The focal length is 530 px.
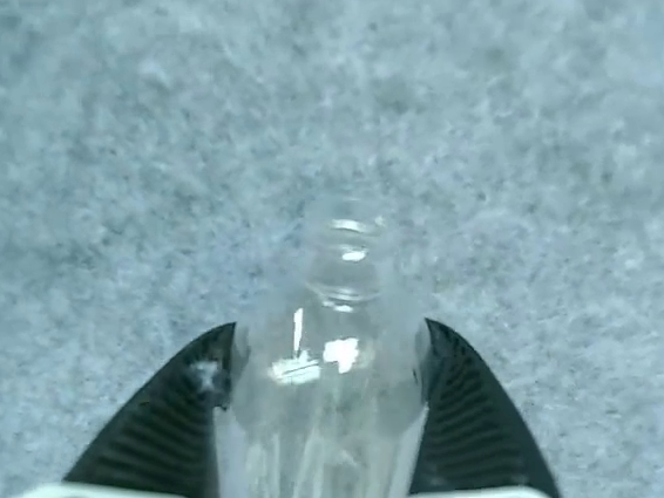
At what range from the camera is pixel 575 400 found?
13.6cm

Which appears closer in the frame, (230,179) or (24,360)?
(230,179)

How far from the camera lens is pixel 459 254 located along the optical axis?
119 millimetres

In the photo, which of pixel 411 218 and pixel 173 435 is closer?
pixel 173 435

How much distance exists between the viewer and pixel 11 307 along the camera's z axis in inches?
5.13

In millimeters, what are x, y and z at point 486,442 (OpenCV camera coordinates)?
(25, 32, 87)

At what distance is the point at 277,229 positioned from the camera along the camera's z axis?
0.118m

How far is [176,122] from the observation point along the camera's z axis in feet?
0.357

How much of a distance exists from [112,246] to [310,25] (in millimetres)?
66

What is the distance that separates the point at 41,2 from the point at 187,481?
3.59 inches

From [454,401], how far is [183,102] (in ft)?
0.258

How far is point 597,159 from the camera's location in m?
0.108

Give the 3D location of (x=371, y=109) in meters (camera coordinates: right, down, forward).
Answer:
(0.008, -0.028, 0.106)

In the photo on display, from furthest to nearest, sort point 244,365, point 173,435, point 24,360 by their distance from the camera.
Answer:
point 24,360, point 244,365, point 173,435

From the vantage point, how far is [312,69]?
0.103 metres

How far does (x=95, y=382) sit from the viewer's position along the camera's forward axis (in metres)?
0.140

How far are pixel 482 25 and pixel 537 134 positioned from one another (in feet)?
0.080

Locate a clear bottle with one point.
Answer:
[334,291]
